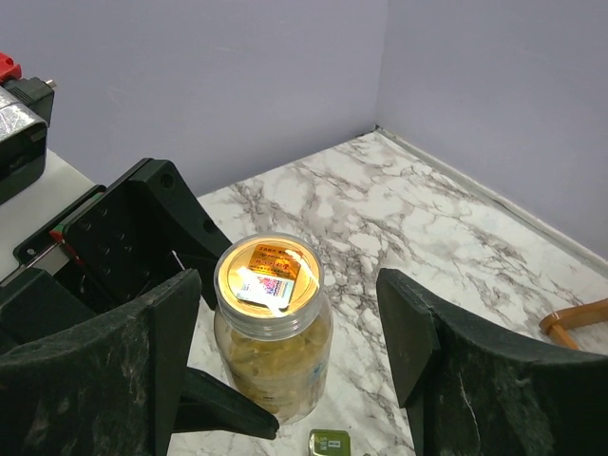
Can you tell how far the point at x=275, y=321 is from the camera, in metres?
0.128 m
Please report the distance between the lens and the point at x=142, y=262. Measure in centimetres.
19.1 cm
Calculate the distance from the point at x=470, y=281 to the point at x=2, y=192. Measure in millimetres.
546 mm
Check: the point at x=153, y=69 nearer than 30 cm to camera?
no
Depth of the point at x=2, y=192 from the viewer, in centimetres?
14.1 cm
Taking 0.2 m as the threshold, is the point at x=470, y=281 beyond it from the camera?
yes
